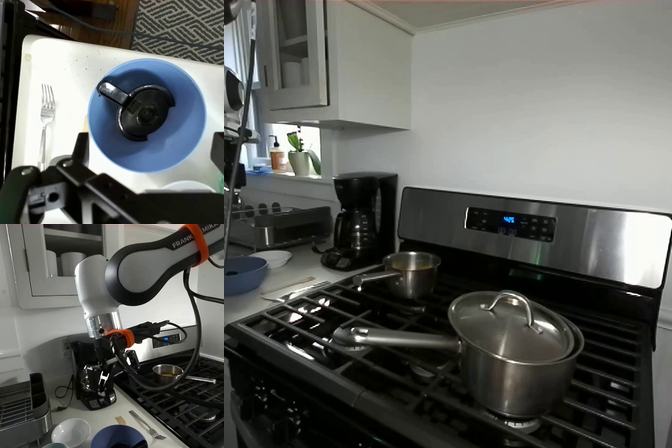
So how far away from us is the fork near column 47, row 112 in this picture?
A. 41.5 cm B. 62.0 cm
A. 41.5 cm
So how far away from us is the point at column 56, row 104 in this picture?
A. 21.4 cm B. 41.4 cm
B. 41.4 cm
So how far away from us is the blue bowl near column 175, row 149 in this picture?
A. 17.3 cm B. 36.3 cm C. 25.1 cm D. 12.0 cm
B. 36.3 cm
